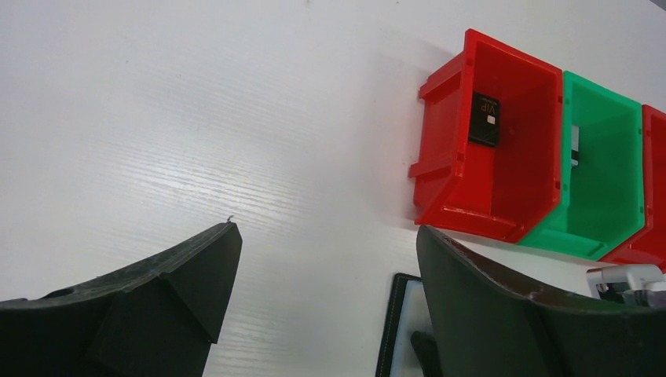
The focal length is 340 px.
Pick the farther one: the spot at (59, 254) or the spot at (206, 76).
spot at (206, 76)
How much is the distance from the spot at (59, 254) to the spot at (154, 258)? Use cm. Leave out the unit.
21.2
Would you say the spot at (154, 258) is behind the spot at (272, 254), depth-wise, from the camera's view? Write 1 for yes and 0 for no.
0
